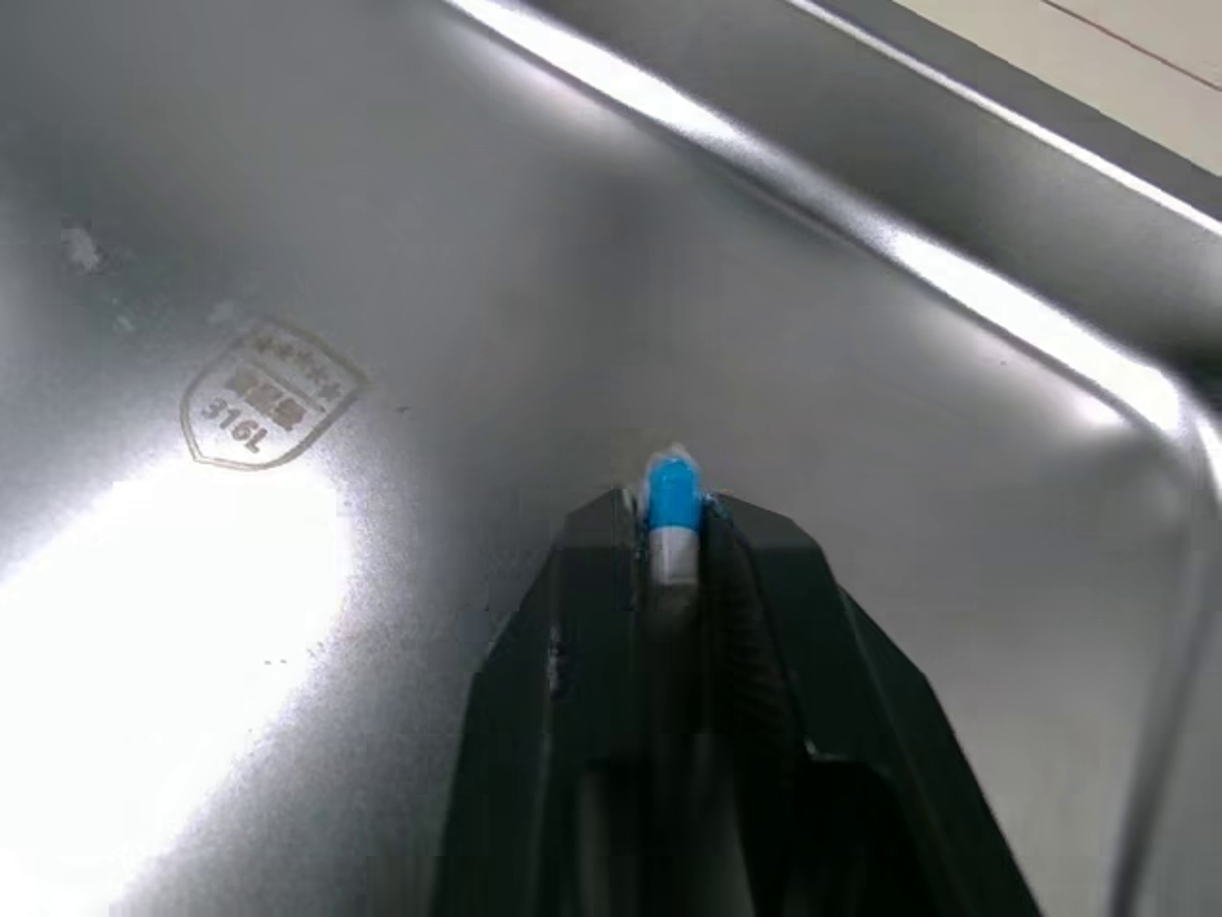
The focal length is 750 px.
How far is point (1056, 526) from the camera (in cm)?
12.2
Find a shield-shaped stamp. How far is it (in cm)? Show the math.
Position in the image: (264, 392)
Edge pixels: (201, 462), (320, 344)
Apparent span = sqrt((320 - 201)^2 + (462 - 344)^2) = 168 px
Real span ≈ 2.4 cm
Depth = focal length * real span / apparent span = 750 * 2.4 / 168 = 10.7 cm
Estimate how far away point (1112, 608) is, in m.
0.116
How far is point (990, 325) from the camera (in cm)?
13.3
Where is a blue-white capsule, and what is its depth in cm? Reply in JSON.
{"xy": [669, 497], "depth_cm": 10.0}
